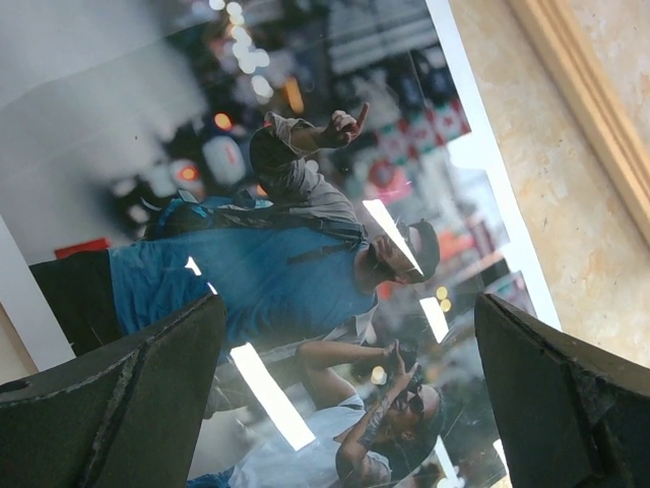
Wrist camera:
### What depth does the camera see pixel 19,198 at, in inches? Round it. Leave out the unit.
8

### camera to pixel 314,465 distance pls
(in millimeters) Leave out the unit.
256

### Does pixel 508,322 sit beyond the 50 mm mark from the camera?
yes

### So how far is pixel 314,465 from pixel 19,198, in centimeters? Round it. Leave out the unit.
21

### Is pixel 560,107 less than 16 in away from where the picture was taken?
yes

